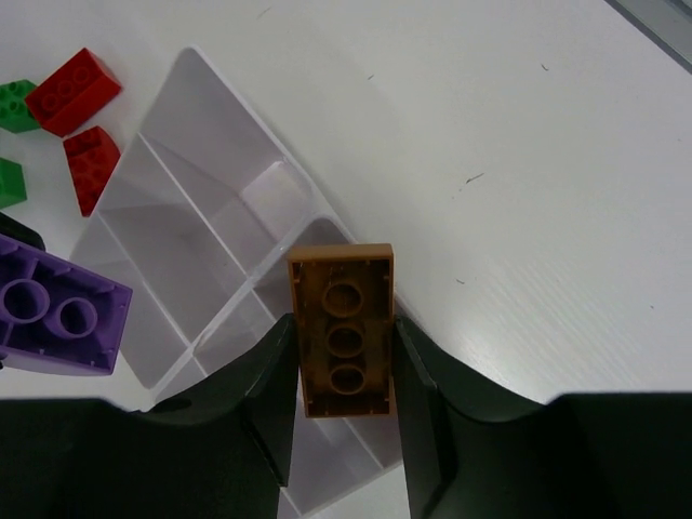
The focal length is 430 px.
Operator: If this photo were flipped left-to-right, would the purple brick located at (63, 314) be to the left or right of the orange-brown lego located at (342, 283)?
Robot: Right.
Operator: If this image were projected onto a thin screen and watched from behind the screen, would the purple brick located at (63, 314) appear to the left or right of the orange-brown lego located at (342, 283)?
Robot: Right.
